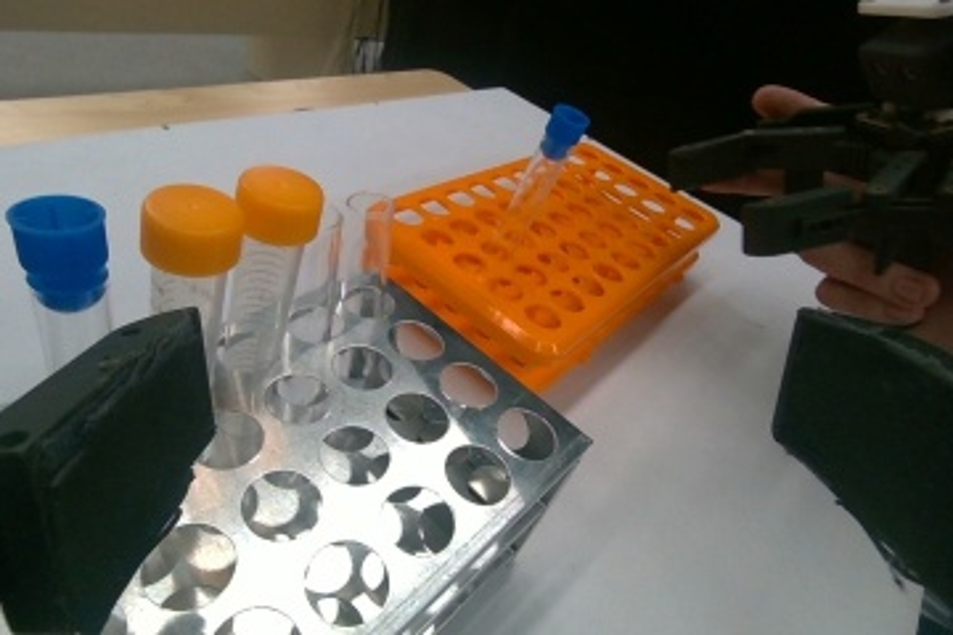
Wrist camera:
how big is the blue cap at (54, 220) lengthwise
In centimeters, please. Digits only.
2.4
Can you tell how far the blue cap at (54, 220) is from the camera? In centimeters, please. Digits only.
11.5
